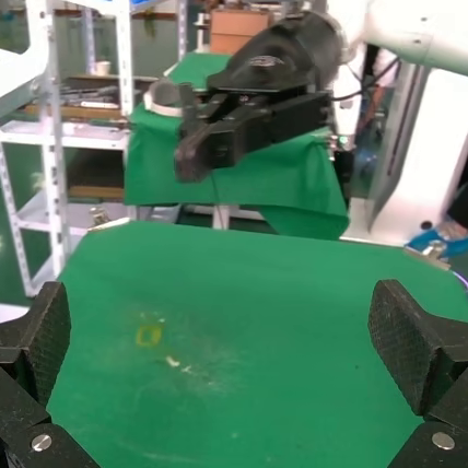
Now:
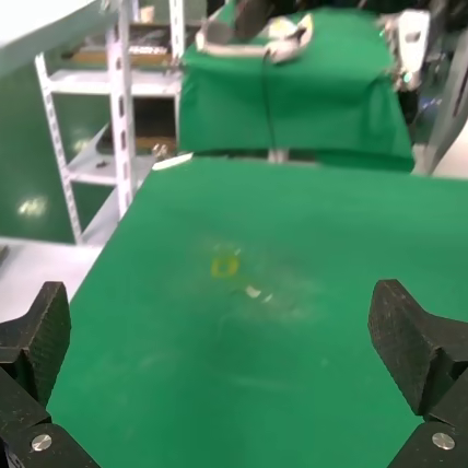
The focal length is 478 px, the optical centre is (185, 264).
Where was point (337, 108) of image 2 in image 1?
[276, 168]
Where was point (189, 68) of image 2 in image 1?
[136, 126]
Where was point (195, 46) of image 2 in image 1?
[143, 105]
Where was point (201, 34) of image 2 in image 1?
[149, 95]
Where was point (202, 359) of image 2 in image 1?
[117, 432]
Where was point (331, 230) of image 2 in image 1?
[254, 297]
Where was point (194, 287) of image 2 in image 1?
[116, 356]
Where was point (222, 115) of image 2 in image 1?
[168, 170]
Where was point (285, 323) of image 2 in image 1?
[201, 393]
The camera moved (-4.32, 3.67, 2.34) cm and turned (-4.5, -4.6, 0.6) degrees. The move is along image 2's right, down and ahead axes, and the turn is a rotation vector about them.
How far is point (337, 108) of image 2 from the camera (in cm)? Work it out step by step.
Same point in image 1: (276, 168)
Lens distortion: small
With the camera's turn undone = (276, 168) rotated by (4.5, 4.6, -0.6) degrees = (317, 125)
Parallax in x = 317 - 337 = -20 px
Pixels from centre = 317 - 185 = 132 px
Depth = (focal length · move right - pixels from centre · move ahead) / parallax = (478 · (-4.32) - 132 · 2.34) / (-20) = (-2064.96 - 308.88) / (-20) = -2373.84 / (-20) = 118.7 cm
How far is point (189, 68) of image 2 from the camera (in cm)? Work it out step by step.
Same point in image 1: (136, 126)
Lens distortion: small
With the camera's turn undone = (136, 126) rotated by (4.5, 4.6, -0.6) degrees = (172, 85)
Parallax in x = 172 - 189 = -17 px
Pixels from centre = 172 - 185 = -13 px
Depth = (focal length · move right - pixels from centre · move ahead) / parallax = (478 · (-4.32) - (-13) · 2.34) / (-17) = (-2064.96 - (-30.42)) / (-17) = -2034.54 / (-17) = 119.7 cm
